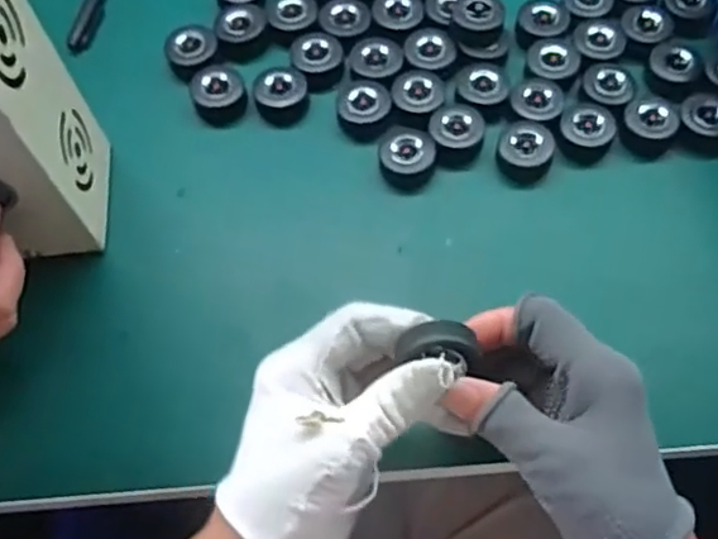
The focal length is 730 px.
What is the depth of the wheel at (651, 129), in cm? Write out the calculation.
Endpoints: (651, 95), (651, 157)
Real size ≈ 4.2 cm
Apparent size = 157 - 95 = 62 px
Depth = focal length · real size / apparent size = 730 · 4.2 / 62 = 49.5 cm
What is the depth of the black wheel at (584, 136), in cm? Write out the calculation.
Endpoints: (587, 103), (587, 163)
Real size ≈ 4.1 cm
Apparent size = 163 - 103 = 60 px
Depth = focal length · real size / apparent size = 730 · 4.1 / 60 = 49.9 cm
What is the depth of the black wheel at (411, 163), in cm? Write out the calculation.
Endpoints: (407, 129), (407, 190)
Real size ≈ 4.1 cm
Apparent size = 190 - 129 = 61 px
Depth = focal length · real size / apparent size = 730 · 4.1 / 61 = 49.1 cm
